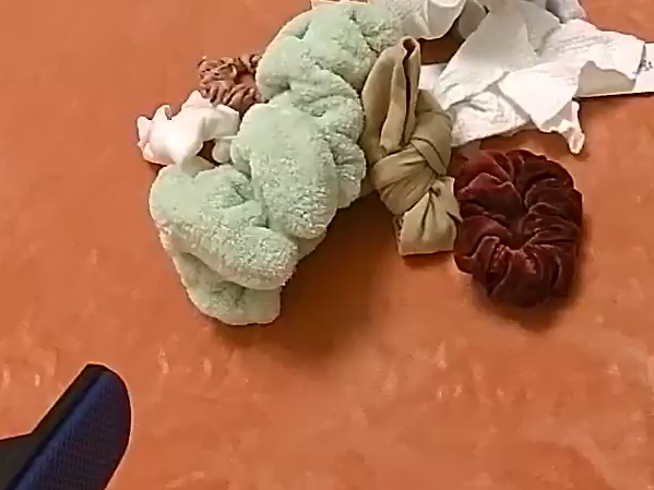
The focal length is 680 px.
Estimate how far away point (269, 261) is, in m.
0.280
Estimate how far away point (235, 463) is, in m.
0.285
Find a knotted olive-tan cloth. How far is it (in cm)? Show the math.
Position in the image: (405, 140)
Edge pixels: (397, 44), (416, 253)
Size in the image = √((416 - 397)² + (253 - 44)²) = 210 px
Real size ≈ 10.4 cm
Distance = focal length · real size / size in the image = 680 · 10.4 / 210 = 33.7 cm
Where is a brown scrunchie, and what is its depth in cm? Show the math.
Position in the image: (520, 203)
Edge pixels: (459, 226), (579, 229)
Size in the image = √((579 - 459)² + (229 - 226)²) = 120 px
Real size ≈ 6.0 cm
Distance = focal length · real size / size in the image = 680 · 6.0 / 120 = 34.0 cm
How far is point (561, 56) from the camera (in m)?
0.414
